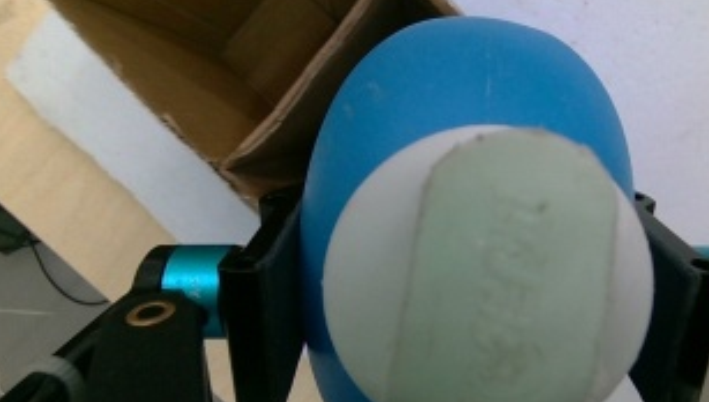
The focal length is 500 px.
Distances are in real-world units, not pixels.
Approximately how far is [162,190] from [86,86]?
0.292 ft

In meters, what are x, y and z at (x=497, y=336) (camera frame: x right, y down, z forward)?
(0.018, 0.017, 0.061)

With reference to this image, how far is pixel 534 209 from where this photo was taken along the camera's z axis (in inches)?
2.30

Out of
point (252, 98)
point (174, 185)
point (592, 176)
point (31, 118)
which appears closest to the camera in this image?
point (592, 176)

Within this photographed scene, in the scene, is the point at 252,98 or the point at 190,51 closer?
the point at 190,51

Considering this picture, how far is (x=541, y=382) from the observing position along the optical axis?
61 mm

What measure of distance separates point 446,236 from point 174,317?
0.040 m

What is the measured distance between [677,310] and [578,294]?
27 millimetres

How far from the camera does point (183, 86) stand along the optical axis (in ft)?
0.749

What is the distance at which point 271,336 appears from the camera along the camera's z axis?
0.081 metres

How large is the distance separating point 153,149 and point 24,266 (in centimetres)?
94.8

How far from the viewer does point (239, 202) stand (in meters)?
0.364

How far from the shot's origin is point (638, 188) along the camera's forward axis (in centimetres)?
31.2

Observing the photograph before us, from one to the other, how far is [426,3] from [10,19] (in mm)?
359

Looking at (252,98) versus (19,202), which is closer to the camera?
(252,98)

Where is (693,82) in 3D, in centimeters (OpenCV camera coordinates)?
(21.6, -7.6, 29.8)

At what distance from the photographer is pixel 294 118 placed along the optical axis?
0.195 meters

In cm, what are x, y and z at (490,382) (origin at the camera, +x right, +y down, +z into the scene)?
(1.7, 2.3, 6.2)

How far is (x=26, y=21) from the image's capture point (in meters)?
0.394

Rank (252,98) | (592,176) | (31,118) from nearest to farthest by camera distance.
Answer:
(592,176) < (252,98) < (31,118)

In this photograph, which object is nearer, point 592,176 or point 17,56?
point 592,176

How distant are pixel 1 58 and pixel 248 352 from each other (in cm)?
42.3

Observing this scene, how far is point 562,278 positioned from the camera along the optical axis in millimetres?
59
